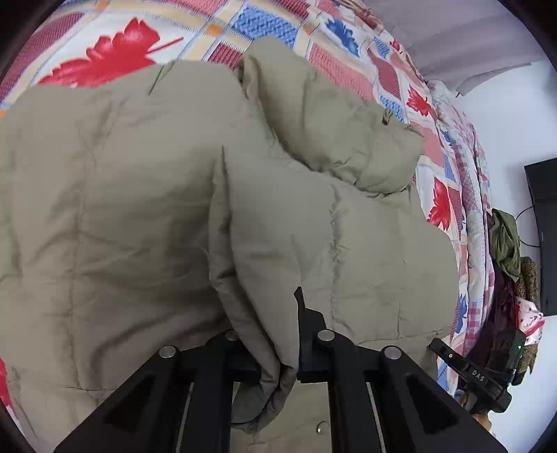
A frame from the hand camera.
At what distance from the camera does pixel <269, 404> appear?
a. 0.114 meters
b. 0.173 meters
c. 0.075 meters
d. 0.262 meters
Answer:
c. 0.075 meters
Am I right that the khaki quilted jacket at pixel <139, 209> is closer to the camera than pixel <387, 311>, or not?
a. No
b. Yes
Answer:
b. Yes
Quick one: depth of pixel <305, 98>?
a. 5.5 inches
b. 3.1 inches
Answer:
a. 5.5 inches
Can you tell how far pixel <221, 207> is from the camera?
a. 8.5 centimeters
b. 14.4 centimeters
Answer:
a. 8.5 centimeters
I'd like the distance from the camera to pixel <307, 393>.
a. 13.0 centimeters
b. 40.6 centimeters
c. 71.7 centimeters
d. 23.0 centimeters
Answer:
a. 13.0 centimeters
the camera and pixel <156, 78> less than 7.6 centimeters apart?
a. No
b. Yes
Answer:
a. No
